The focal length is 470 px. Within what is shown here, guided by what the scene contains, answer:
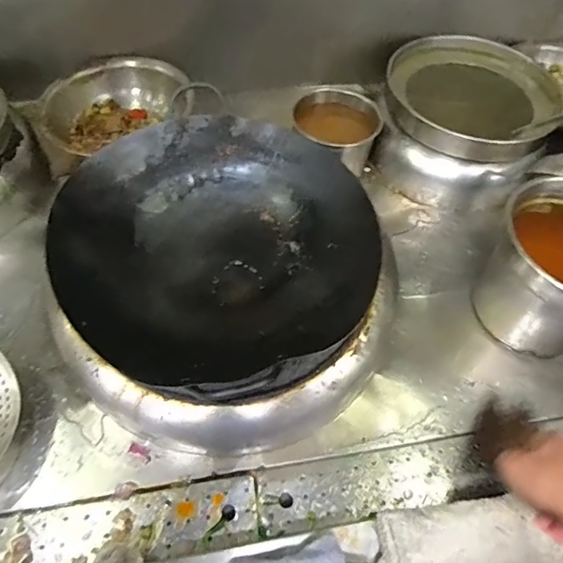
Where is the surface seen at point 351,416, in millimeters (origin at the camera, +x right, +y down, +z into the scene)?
(103, 198, 698)

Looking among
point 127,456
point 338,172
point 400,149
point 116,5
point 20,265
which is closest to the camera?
point 127,456

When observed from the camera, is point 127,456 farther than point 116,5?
No

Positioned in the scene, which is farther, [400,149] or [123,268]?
[400,149]

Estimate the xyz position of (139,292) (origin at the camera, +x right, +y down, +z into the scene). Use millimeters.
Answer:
(-205, 15, 680)

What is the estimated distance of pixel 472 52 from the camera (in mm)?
947

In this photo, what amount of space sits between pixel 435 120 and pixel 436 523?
2.650 ft

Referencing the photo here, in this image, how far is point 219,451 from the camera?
659 mm

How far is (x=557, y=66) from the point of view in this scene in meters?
1.117

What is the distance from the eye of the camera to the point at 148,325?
2.186 feet

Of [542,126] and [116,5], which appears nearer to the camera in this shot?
[542,126]

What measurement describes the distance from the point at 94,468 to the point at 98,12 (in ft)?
4.055

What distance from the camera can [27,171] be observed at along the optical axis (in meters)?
0.853

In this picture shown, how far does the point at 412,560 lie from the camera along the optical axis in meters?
0.542

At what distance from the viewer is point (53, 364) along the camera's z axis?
0.727 m

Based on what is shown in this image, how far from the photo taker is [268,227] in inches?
30.15

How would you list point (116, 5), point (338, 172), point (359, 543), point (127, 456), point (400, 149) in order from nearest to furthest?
1. point (359, 543)
2. point (127, 456)
3. point (338, 172)
4. point (400, 149)
5. point (116, 5)

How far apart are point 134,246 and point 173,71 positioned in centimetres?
46.5

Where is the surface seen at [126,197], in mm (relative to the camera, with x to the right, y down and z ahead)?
(-236, -129, 713)

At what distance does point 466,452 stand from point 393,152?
591 millimetres

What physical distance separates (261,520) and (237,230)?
41.8cm

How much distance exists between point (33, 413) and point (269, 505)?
358mm

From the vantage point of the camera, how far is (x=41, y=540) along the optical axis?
1.982ft
